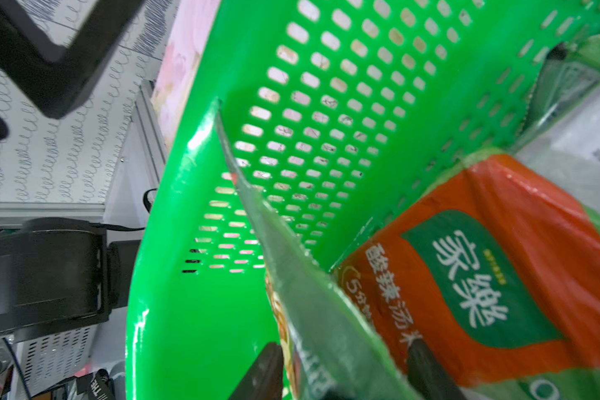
> The gripper needs to line up with the packet at [499, 272]; what side-to-side move does that take, in cm? Answer in JSON. Count right as positive.
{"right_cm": 4.8}
> The gripper needs to line up with the green basket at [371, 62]; what side-to-side move does that take, in cm? Answer in JSON. Count right as positive.
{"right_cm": 1.1}
> From the hand camera, give the green basket's vertical offset from the gripper centerline. (in cm) Answer in JSON. Count down as positive.
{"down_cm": -8.2}
> up or down, gripper frame, gripper line to the packet at [499, 272], how far
(in cm) Answer in JSON. Use signs: + is down.
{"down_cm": -3.0}
> How much more forward travel do the fingers need to be level with the green basket, in cm? Answer in JSON.
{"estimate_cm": 5.8}
